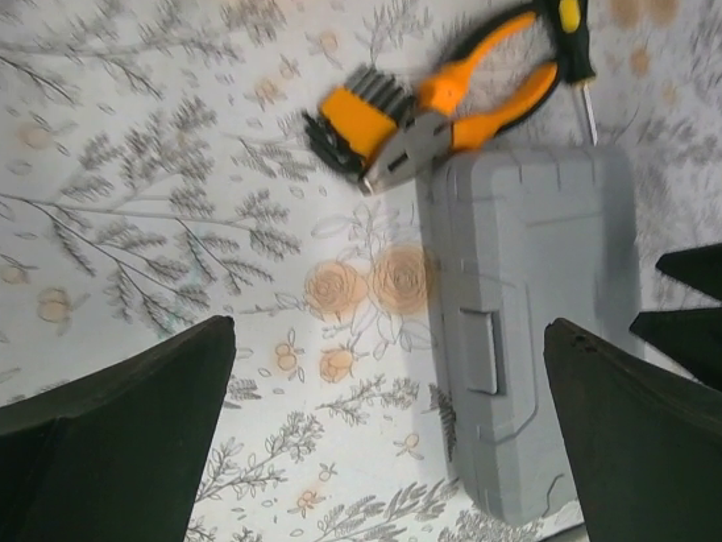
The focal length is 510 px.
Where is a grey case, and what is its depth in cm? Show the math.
Location: (535, 227)
Endpoints: (529, 150), (552, 512)
Apparent size = sqrt((552 - 529)^2 + (512 - 150)^2) = 363 px
Real size ≈ 19.0 cm
Distance from the camera = focal length * real size / apparent size = 510 * 19.0 / 363 = 26.7 cm
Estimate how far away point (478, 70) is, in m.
0.295
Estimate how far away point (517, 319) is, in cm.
25.4
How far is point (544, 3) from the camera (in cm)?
30.5
